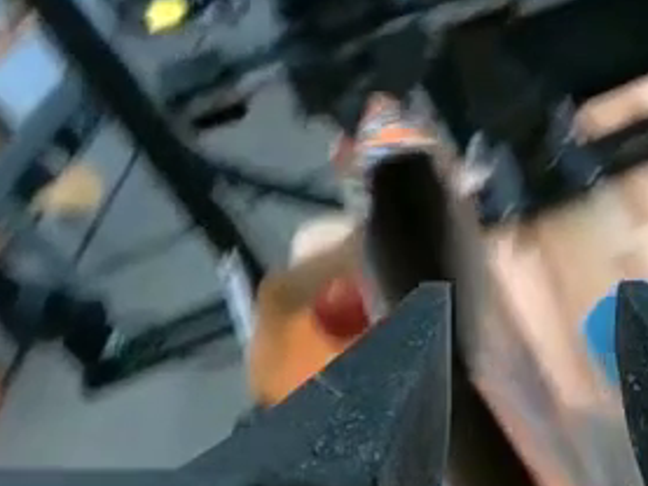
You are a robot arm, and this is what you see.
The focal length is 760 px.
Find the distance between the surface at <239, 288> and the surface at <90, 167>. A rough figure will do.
That's roughly 2.7 m.

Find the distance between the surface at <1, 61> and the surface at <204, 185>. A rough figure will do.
That's roughly 2.5 m.

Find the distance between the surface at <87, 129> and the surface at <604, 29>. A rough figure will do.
That's roughly 2.8 m.

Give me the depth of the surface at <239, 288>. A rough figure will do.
Close to 0.9 m.

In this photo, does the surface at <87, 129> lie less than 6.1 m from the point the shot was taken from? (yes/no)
yes

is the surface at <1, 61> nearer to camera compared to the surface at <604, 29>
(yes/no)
no

